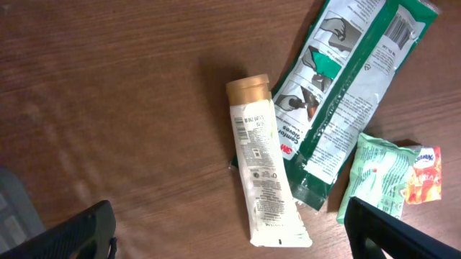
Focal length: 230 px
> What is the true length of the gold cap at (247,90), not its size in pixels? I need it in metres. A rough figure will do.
About 0.04 metres.
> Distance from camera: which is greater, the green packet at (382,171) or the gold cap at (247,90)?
The green packet.
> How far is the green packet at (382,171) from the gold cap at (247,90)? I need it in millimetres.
About 204 millimetres.
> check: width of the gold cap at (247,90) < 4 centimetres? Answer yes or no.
Yes.
